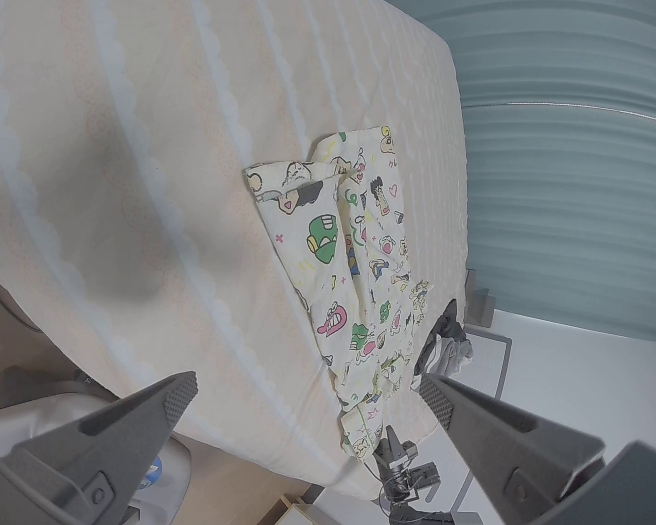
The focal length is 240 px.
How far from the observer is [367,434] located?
1.413ft

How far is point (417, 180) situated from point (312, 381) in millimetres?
468

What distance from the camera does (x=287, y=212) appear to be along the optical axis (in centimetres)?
20.1

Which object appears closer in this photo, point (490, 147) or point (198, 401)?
point (198, 401)

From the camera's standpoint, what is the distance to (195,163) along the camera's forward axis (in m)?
0.15

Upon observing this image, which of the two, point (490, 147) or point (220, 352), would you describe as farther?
point (490, 147)

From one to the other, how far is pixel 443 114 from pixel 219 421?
97.3cm

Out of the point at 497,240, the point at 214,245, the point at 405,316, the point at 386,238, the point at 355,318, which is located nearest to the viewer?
the point at 214,245

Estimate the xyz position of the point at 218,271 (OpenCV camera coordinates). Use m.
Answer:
(-0.086, 0.007, 0.176)

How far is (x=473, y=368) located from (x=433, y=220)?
1465mm

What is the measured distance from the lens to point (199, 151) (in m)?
0.15

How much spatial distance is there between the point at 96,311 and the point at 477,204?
185.0 cm

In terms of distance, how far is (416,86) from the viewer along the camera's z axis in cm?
47.4

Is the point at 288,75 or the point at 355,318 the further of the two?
the point at 355,318

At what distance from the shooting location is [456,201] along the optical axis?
37.45 inches

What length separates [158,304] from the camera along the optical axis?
14.1cm

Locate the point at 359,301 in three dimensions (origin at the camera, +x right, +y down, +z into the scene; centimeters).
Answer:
(4.2, 5.2, 31.8)

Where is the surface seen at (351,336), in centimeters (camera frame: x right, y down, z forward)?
(3.4, 10.3, 32.5)

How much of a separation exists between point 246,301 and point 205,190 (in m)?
0.10

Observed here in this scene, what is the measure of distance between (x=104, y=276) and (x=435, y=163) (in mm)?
745

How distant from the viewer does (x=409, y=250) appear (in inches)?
20.58

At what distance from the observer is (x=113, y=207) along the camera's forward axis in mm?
108

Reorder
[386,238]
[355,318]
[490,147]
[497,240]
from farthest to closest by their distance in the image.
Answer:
[497,240]
[490,147]
[386,238]
[355,318]
